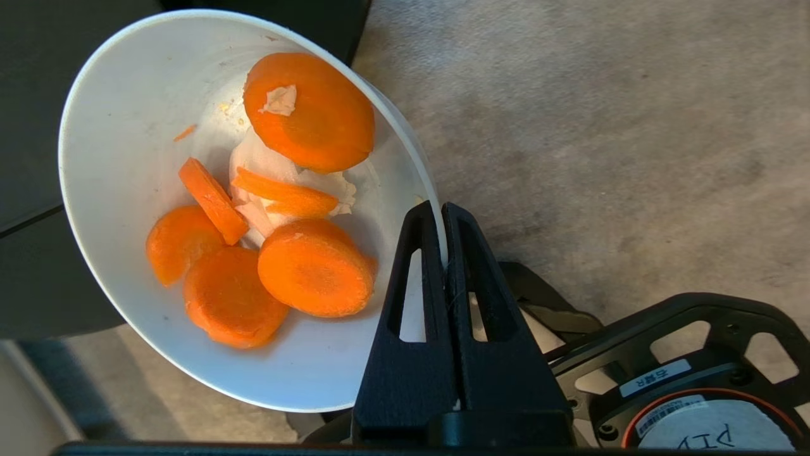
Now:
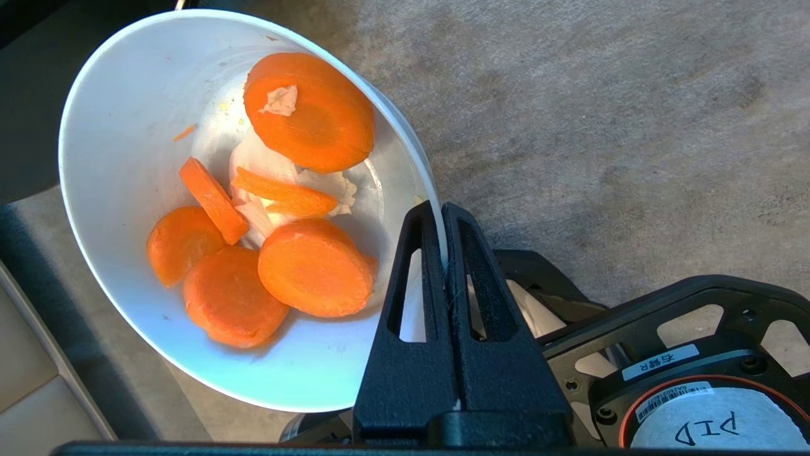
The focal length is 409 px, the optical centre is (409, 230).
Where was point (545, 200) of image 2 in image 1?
[567, 267]
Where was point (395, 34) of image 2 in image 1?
[424, 119]
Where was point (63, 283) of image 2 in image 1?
[71, 350]
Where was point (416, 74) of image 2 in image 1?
[445, 154]
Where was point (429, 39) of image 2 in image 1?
[458, 124]
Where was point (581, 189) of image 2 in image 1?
[600, 257]
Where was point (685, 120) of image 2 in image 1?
[695, 196]
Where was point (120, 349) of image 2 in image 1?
[132, 413]
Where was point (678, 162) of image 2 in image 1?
[689, 233]
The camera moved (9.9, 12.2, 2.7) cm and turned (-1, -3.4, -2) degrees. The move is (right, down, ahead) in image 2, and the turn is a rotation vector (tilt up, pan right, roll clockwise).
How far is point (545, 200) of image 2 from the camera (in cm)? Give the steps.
Match in image 1: (567, 267)
Lens distortion: small
Corrected for the turn = (567, 267) rotated by (1, 3.4, 2) degrees = (594, 267)
Shift in y = 267 − 200 = 67 px
Pixels from centre = 267 − 230 = 37 px
Depth = (focal length × move down − pixels from centre × move ahead) / shift = (409 × 12.2 − 37 × 2.7) / 67 = (4989.8 − 99.9) / 67 = 4889.9 / 67 = 73.0 cm
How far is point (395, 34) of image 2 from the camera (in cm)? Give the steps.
Match in image 1: (424, 119)
Lens distortion: small
Corrected for the turn = (424, 119) rotated by (1, 3.4, 2) degrees = (453, 112)
Shift in y = 112 − 34 = 78 px
Pixels from centre = 112 − 230 = -118 px
Depth = (focal length × move down − pixels from centre × move ahead) / shift = (409 × 12.2 − (-118) × 2.7) / 78 = (4989.8 − (-318.6)) / 78 = 5308.4 / 78 = 68.1 cm
